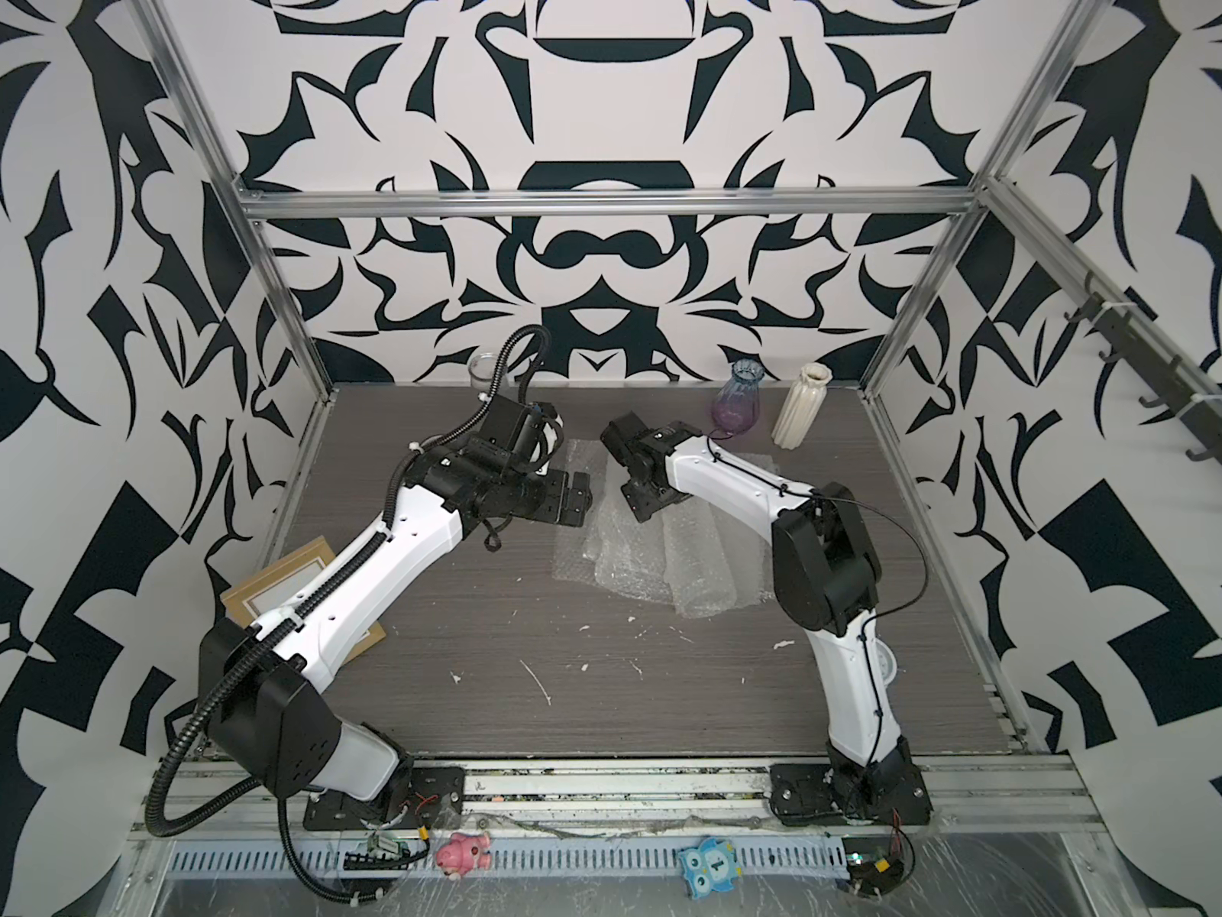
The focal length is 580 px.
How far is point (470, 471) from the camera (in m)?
0.553
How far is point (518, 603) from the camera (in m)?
0.938
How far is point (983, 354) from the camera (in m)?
0.944
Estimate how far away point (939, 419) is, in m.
1.063
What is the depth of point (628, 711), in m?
0.829
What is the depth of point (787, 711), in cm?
82.8
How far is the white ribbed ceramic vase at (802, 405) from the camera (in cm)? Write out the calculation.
Real size ≈ 17.5 cm
Edge pixels: (784, 448), (821, 362)
Size in the image = √((821 - 784)² + (448 - 362)²) = 94 px
Distance from the camera = focal length × real size / size in the image = 580 × 17.5 / 94 = 108.0 cm
